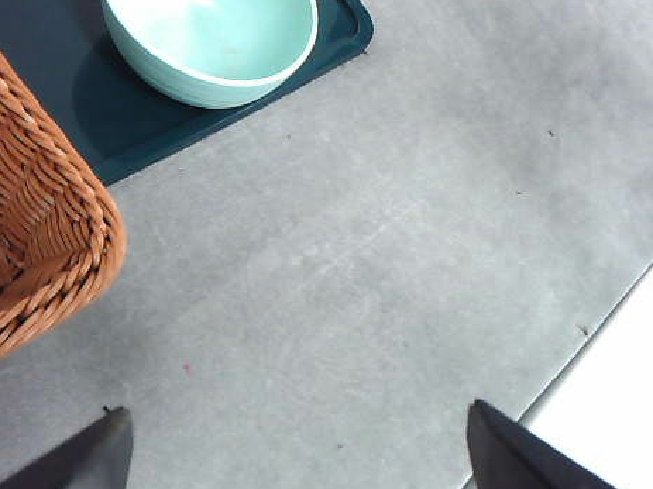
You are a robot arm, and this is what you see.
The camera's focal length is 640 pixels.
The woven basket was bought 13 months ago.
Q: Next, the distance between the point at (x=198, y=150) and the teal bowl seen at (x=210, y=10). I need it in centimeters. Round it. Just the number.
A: 10
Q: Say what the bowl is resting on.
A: The bowl is resting on a dark teal tray.
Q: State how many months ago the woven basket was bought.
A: The woven basket was bought 13 months ago.
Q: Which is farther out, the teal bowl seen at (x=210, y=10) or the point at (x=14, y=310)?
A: teal bowl seen at (x=210, y=10)
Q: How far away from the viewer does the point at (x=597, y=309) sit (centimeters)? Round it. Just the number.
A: 46
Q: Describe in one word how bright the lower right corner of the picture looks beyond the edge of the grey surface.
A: Overexposed
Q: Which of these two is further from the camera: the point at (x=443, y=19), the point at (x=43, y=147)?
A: point at (x=443, y=19)
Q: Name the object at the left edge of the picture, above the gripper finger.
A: It is an orange-brown woven basket.
